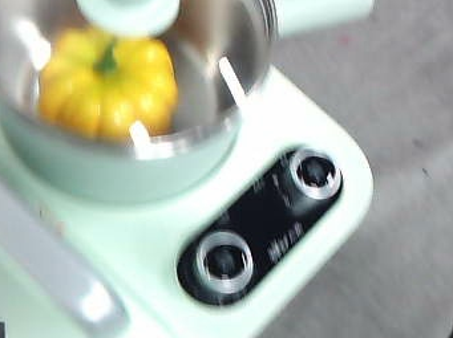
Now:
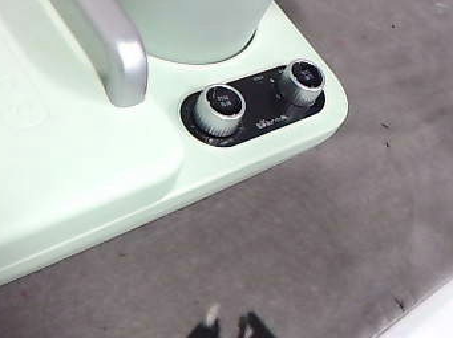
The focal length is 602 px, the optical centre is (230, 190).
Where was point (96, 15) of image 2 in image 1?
[44, 275]
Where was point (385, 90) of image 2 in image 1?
[411, 88]
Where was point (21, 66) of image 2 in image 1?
out of view
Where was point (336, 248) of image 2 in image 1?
[388, 335]
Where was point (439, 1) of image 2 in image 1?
out of view
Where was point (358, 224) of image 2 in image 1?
[406, 294]
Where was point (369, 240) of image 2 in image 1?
[423, 310]
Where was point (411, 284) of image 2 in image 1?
out of view
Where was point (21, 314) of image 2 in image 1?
out of view
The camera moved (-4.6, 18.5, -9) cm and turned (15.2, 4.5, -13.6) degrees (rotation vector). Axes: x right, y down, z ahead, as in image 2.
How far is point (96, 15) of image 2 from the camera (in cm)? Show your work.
Match in image 1: (44, 275)
Lens distortion: small
With the camera's turn undone = (44, 275) rotated by (-15.2, -4.5, 13.6) degrees = (-60, 394)
Disparity in y = 394 - 15 = 379 px
Pixels from centre = 394 - 190 = 204 px
Depth = (focal length × move down - pixels from centre × move ahead) / disparity = (602 × 18.5 - 204 × (-9)) / 379 = (11137 - (-1836)) / 379 = 12973 / 379 = 34.2 cm
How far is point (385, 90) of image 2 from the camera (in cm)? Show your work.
Match in image 1: (411, 88)
Lens distortion: small
With the camera's turn undone = (411, 88) rotated by (-15.2, -4.5, 13.6) degrees = (360, 287)
Disparity in y = 287 - 90 = 197 px
Pixels from centre = 287 - 190 = 97 px
Depth = (focal length × move down - pixels from centre × move ahead) / disparity = (602 × 18.5 - 97 × (-9)) / 197 = (11137 - (-873)) / 197 = 12010 / 197 = 61.0 cm
